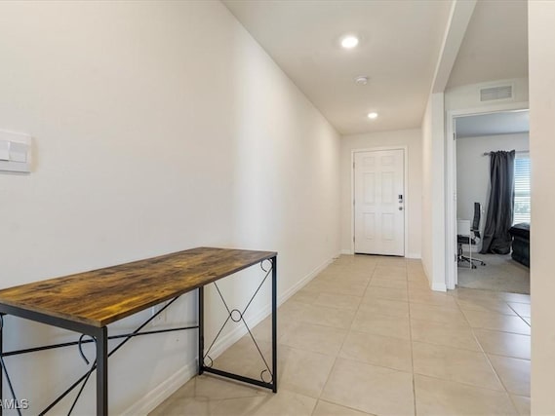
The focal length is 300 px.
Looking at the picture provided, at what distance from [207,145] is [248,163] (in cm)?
53

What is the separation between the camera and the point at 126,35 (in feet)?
4.36

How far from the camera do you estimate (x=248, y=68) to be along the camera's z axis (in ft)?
7.75

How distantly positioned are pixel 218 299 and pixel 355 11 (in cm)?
223

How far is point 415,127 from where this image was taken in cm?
527

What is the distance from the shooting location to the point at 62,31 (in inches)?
42.7

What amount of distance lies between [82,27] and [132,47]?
23 cm

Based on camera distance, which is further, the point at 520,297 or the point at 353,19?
the point at 520,297

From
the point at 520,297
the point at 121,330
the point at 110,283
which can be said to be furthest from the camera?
the point at 520,297

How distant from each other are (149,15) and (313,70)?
192 cm

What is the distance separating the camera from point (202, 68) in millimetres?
1830

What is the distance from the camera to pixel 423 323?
2497mm

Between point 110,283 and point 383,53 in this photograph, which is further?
point 383,53

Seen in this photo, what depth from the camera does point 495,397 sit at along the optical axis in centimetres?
157

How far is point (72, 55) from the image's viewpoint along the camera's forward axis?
1.12 meters

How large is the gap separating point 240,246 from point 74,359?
4.08 feet

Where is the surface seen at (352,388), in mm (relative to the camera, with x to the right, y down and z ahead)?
(413, 994, 1636)

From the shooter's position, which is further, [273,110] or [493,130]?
[493,130]

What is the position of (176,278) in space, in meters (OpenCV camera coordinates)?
(-0.38, 0.26, 1.10)

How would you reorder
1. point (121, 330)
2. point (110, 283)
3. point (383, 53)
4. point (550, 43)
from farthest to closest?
point (383, 53)
point (121, 330)
point (110, 283)
point (550, 43)

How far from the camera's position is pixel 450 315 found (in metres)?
2.68

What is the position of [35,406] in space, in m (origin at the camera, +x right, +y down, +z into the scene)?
(-0.85, 0.70, 1.02)

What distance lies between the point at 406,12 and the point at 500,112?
2049mm
